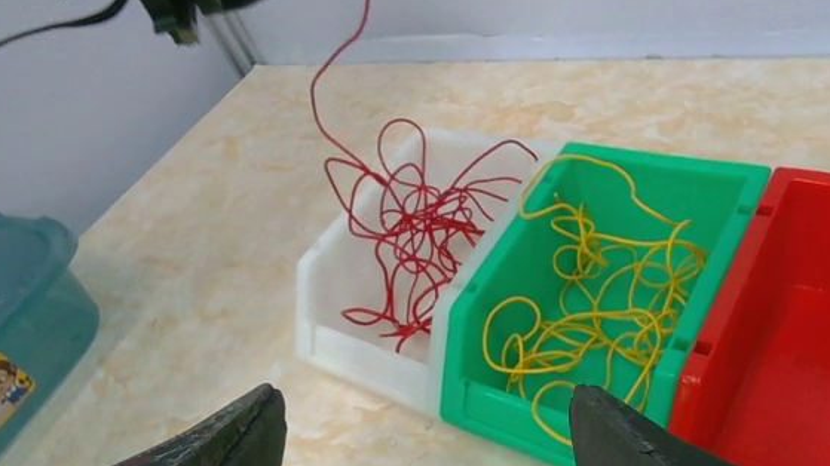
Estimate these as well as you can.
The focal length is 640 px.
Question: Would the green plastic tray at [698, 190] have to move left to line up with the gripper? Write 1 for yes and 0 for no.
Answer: 1

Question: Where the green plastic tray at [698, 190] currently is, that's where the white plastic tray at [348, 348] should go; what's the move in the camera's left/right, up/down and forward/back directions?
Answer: right: 7.9 inches, up: 3.5 inches, back: 1.8 inches

